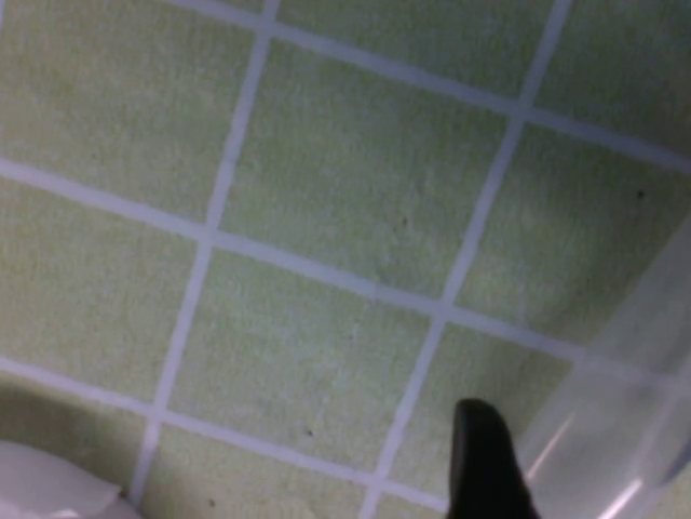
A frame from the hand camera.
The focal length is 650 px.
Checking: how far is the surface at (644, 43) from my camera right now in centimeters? The depth is 12 cm.
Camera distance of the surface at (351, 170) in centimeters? I'd say 13 cm.
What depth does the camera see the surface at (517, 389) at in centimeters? Somewhere near 14 cm.
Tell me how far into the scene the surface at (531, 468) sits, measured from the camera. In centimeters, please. Close to 14 cm.
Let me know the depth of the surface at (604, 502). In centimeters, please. 14 cm.
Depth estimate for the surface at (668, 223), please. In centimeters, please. 13 cm or so.
